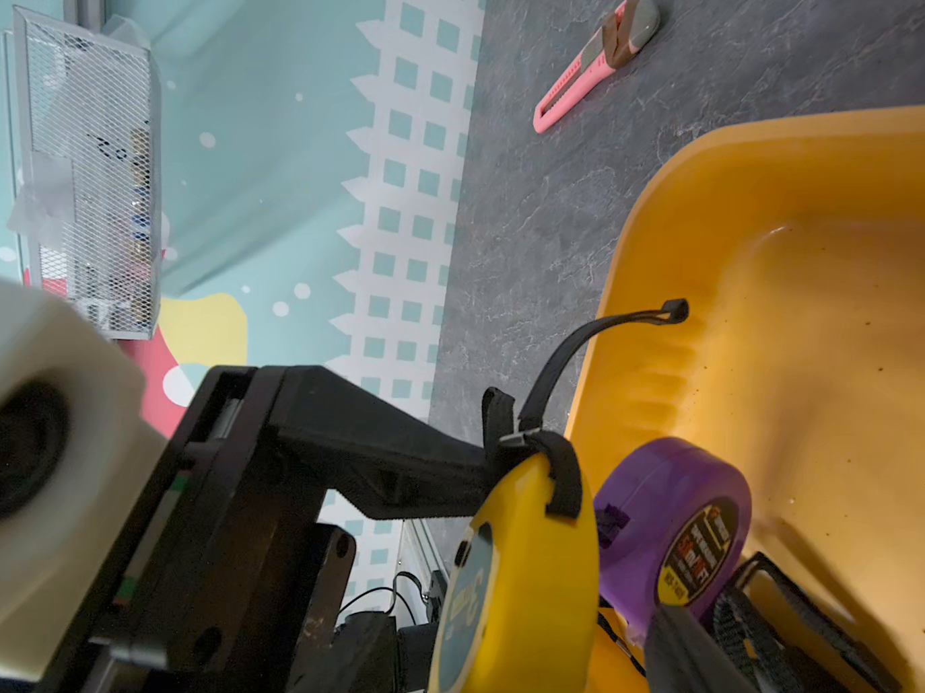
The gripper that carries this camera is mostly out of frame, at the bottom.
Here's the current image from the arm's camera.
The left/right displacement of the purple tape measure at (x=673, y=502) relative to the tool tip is 5.4 cm right.
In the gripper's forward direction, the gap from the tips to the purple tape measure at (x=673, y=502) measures 6.5 cm.
